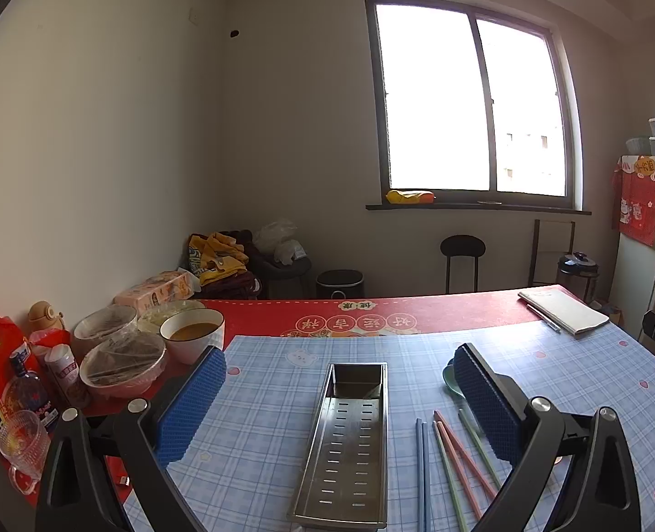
Prompt: Judging by depth only, is the long steel utensil tray at (346, 445) nearer to the viewer than the point at (566, 164)?
Response: Yep

Prompt: Need depth of the point at (299, 440) from the camera. Round it.
Response: About 0.3 m

Prompt: Compute the depth of the point at (222, 301) in camera coordinates. Round it.
Response: About 0.8 m

Prompt: Please estimate how far the point at (307, 203) lies from the long steel utensil tray at (346, 445). Round it.
Response: About 1.2 m

Prompt: Depth reading at the point at (405, 146)? Round it.
Response: About 1.4 m

Prompt: Say how far the point at (566, 164) is from the point at (217, 52). Round it.
Response: About 2.3 m

Prompt: Work out how far the point at (217, 52) is from the camera's viewpoint. Round it.
Response: About 1.1 m

Prompt: The point at (568, 180) is how far from the camera? Round it.
Response: About 1.3 m

